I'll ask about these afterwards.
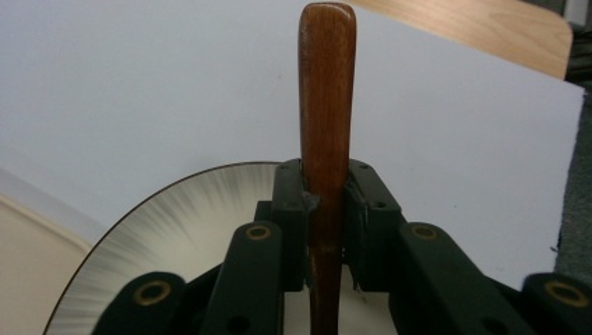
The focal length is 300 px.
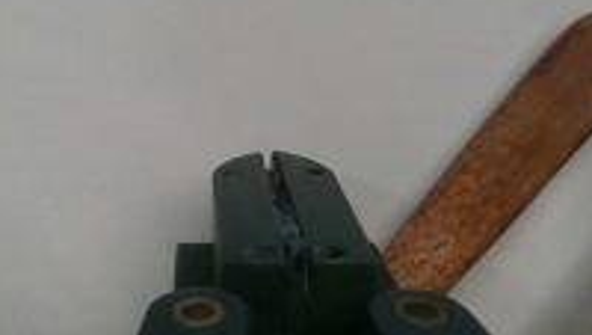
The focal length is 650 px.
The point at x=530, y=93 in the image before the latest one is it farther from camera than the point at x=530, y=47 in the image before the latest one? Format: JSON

{"answer": false}

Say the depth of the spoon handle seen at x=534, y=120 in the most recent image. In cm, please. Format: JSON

{"answer_cm": 12.3}

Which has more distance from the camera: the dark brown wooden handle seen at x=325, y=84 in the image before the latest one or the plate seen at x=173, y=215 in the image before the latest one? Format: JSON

{"answer": "plate"}

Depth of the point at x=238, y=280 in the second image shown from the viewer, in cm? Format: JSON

{"answer_cm": 7.5}

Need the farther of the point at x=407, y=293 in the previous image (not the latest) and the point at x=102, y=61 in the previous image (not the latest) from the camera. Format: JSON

{"answer": "point at x=102, y=61 in the previous image (not the latest)"}

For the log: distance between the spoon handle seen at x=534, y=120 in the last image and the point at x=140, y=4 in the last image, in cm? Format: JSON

{"answer_cm": 8.1}

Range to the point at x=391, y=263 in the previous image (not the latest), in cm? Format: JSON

{"answer_cm": 7.7}

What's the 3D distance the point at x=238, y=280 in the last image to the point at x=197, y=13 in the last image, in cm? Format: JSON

{"answer_cm": 7.6}

